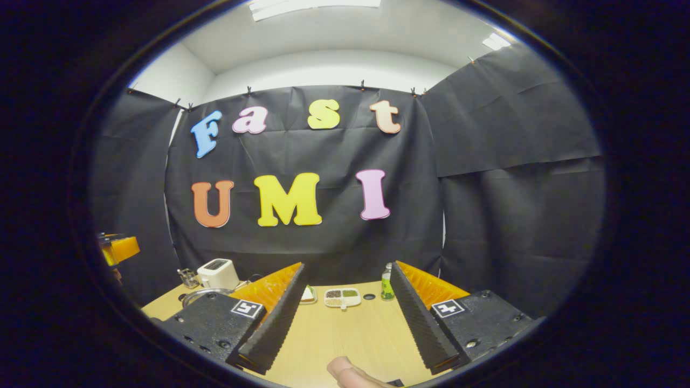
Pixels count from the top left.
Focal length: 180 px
A string stretched from point x=374, y=73 to point x=481, y=195 would measure 1.282 meters.
From where the picture was taken, point x=322, y=93 is about 0.964 meters away.
The range from the camera to point x=481, y=195 is 0.661 meters.
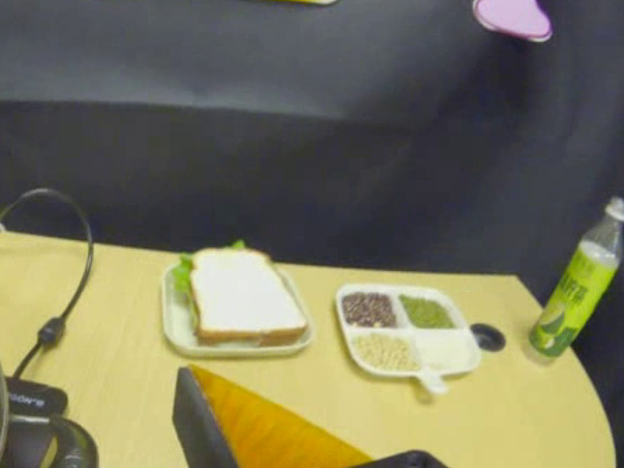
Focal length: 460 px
A string stretched from point x=338, y=309 to point x=271, y=327 would measure 0.111 meters.
From where the picture was taken, point x=182, y=109 is about 0.571 meters away.
The range from the camera to point x=246, y=166 is 0.631 meters.
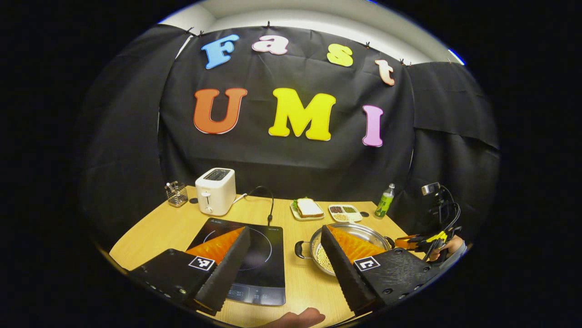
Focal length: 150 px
A string stretched from point x=353, y=192 to point x=313, y=212 would measure 0.393 meters.
From where the picture was taken, point x=365, y=97 is about 0.722 meters away.
The range from the camera to point x=313, y=212 is 0.606 meters.
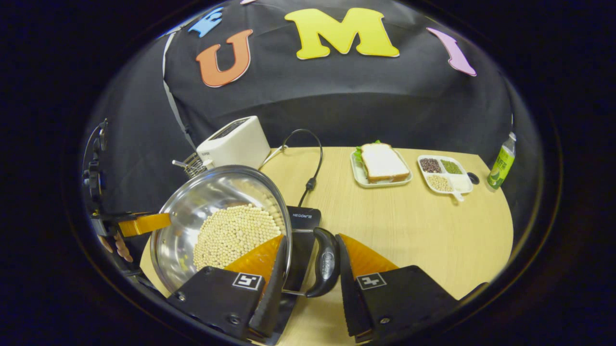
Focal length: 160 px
A string stretched from point x=342, y=193 to point x=345, y=92 would measure 0.391 meters.
From where the picture was taken, point x=342, y=193 is about 0.345 meters away.
The range from the camera to point x=345, y=92 is 0.452 meters.
